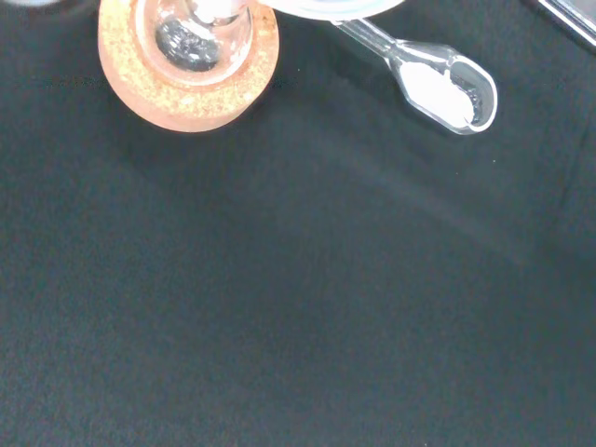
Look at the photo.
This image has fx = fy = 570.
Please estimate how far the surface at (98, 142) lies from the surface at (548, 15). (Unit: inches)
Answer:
It comes to 11.1 inches.
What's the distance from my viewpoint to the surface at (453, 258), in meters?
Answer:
Close to 0.324 meters.
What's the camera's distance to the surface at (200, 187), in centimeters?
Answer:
27.6 centimeters.
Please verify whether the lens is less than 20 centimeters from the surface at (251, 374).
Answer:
no
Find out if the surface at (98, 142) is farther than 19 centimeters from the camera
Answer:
yes
